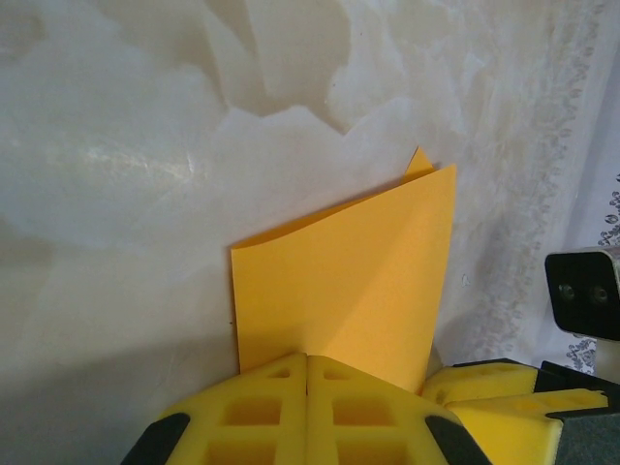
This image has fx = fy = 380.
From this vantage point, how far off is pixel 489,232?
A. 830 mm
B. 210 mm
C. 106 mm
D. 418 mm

B

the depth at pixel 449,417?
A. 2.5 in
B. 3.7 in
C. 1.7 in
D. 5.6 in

A

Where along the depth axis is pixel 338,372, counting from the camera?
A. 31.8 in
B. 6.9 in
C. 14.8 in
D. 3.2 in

D

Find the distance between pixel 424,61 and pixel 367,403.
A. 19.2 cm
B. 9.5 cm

B

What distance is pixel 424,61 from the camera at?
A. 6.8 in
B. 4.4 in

B

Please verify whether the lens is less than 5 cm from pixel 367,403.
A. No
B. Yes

A

